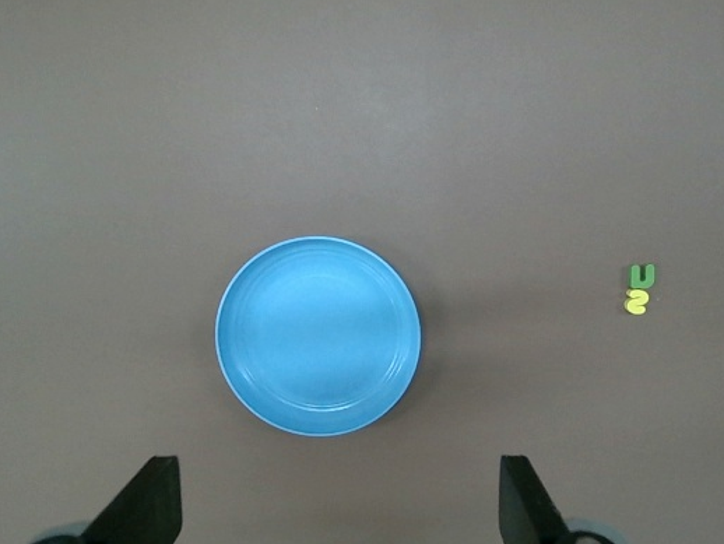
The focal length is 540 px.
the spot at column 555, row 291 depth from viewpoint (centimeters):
53
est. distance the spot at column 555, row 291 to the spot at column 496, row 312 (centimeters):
6
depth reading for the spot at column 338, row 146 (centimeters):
52
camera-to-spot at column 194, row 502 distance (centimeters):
58
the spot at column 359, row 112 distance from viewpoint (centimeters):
52
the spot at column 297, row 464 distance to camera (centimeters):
57
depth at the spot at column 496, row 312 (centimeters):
54
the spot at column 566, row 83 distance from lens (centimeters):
51
